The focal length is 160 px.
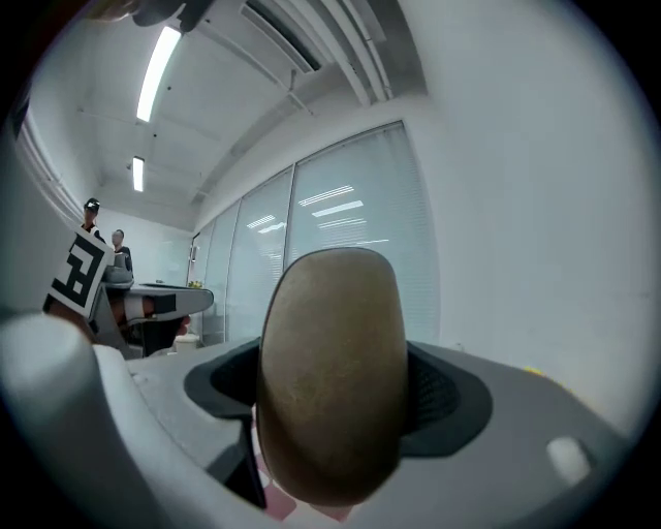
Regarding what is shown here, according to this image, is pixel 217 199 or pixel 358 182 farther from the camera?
pixel 217 199

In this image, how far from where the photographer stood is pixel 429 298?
71.1 centimetres

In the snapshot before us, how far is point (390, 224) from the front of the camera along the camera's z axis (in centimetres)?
88.1

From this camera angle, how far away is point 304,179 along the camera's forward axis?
4.522ft

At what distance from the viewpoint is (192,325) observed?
2398 millimetres

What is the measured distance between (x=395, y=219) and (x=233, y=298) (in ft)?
6.168

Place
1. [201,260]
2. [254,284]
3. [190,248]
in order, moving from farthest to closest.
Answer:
[190,248]
[201,260]
[254,284]

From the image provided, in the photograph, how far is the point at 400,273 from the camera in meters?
0.809

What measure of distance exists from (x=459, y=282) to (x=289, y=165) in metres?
1.794

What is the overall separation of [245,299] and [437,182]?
1.941 meters

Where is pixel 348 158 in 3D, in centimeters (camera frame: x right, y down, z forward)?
(13.9, -86.8, 114.3)

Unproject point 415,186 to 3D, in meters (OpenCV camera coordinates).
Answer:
(0.514, -0.473, 0.832)

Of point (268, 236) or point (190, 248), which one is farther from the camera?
point (190, 248)

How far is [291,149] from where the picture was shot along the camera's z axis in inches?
61.21

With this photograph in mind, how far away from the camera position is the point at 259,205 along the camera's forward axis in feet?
5.574

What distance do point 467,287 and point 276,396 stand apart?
860 mm

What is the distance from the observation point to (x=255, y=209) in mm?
1732

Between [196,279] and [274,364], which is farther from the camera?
[196,279]

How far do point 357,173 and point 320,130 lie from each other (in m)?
0.854

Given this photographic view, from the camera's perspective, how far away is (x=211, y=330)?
1964 millimetres

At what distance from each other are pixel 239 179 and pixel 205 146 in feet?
3.881

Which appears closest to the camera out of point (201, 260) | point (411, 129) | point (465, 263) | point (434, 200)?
point (465, 263)

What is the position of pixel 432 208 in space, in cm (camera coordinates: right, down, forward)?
(55.1, -30.4, 74.3)
